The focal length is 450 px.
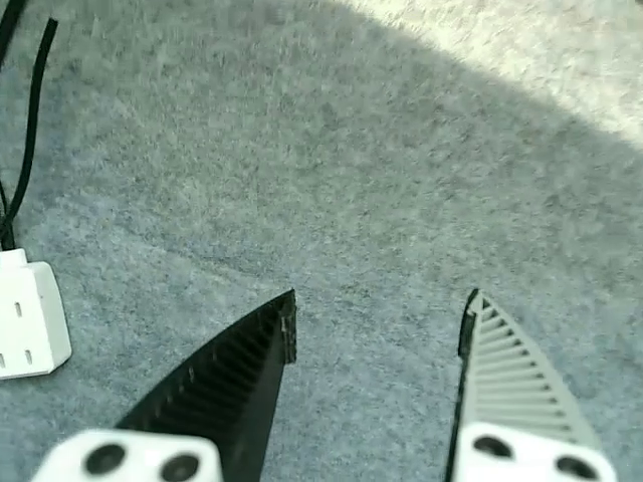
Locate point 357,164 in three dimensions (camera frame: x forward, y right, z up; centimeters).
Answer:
(21.4, 1.7, 3.7)

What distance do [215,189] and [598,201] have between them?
18.2 centimetres

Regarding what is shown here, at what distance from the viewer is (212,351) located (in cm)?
10.5

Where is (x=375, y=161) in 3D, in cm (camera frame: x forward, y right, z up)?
(21.4, 2.5, 3.8)

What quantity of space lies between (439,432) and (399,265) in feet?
0.291

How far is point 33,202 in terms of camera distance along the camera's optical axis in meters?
0.214

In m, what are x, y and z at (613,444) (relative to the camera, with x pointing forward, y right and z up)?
(0.233, 0.150, -0.104)

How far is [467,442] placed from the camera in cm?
7.5

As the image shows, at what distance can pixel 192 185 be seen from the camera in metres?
0.214

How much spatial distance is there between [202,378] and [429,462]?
18.1cm

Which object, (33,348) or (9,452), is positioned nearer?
(33,348)

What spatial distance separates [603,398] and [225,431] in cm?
22.1

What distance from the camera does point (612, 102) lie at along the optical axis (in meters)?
0.212

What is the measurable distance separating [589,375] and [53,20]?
12.01 inches

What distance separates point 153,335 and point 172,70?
0.126 metres

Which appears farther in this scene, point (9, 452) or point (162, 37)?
point (9, 452)

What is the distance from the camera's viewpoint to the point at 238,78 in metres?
0.209

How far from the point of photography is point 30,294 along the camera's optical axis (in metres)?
0.202

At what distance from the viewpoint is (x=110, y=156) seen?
0.697ft

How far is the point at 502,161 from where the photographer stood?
214 millimetres
